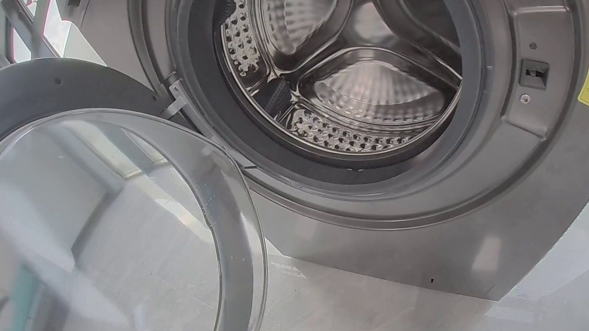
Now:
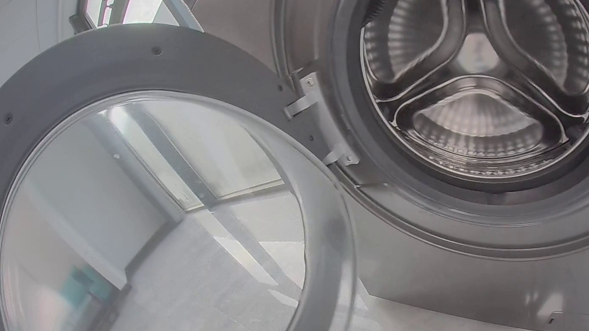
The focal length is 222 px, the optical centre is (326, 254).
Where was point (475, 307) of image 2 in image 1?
[365, 266]
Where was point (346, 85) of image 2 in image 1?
[202, 90]
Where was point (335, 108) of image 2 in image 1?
[200, 108]
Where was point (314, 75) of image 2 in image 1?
[178, 82]
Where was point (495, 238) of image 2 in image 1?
[354, 211]
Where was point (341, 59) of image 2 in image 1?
[192, 70]
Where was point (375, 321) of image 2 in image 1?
[289, 278]
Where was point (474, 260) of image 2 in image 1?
[345, 228]
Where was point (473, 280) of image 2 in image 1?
[352, 244]
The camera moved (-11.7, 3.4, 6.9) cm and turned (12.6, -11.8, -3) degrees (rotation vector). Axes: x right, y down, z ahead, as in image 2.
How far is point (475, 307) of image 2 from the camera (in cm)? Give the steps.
Match in image 1: (365, 266)
Lens distortion: too large to triangulate
Estimated depth ≈ 39.8 cm
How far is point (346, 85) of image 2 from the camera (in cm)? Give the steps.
Match in image 1: (202, 90)
Lens distortion: too large to triangulate
Estimated depth ≈ 21.4 cm
